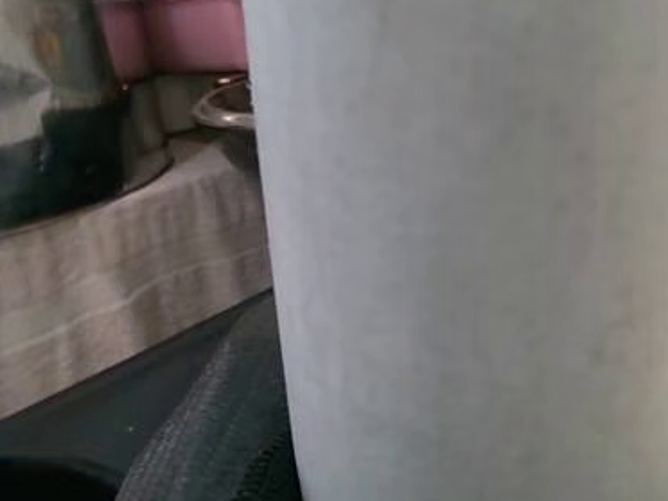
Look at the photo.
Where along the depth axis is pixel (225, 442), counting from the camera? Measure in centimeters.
6.3 centimeters

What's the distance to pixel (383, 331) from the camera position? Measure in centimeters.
5.3 centimeters

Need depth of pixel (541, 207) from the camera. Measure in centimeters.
5.1 centimeters

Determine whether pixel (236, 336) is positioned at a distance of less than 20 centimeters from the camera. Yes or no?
Yes

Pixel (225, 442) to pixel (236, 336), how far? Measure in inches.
0.6 inches

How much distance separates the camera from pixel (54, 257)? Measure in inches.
23.2 inches

